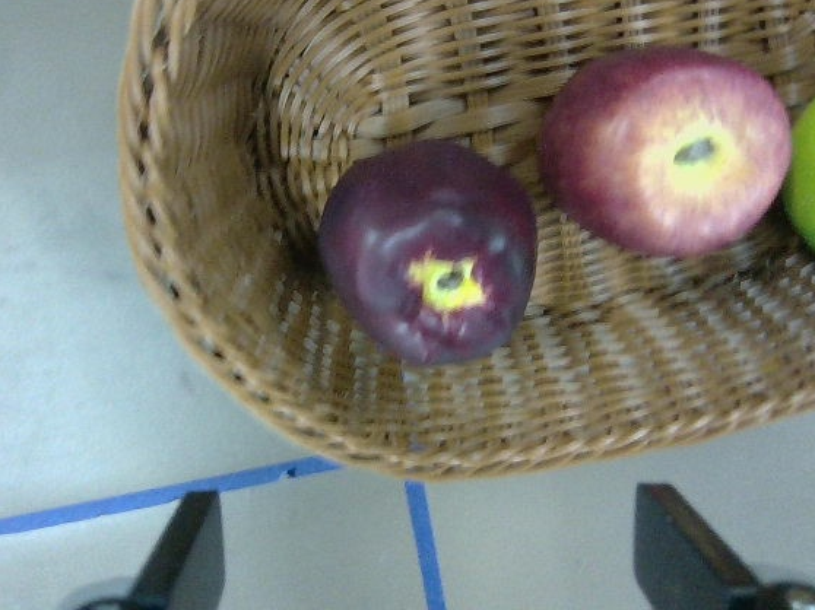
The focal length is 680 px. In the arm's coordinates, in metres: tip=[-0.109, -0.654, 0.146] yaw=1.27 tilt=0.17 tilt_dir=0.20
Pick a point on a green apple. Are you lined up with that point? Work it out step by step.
Green apple: pixel (811, 190)
Spot straight below the gripper: (372, 304)
Gap right in the picture ≈ 0.161 m
Gap up in the picture ≈ 0.054 m
Picture right, in the arm's axes = (cos(yaw), sin(yaw)) = (cos(1.27), sin(1.27)) = (0.296, 0.955)
Picture up, in the arm's axes = (-sin(yaw), cos(yaw)) = (-0.955, 0.296)
Move = gap right * picture right + gap up * picture up = 0.161 * (0.296, 0.955) + 0.054 * (-0.955, 0.296) = (-0.004, 0.170) m
Target = tip + move = (-0.109, -0.654) + (-0.004, 0.170) = (-0.113, -0.484) m
Length of the move = sqrt((-0.004)^2 + 0.170^2) = 0.170 m
Lined up (within 0.02 m)? 0.170 >= 0.02, so no
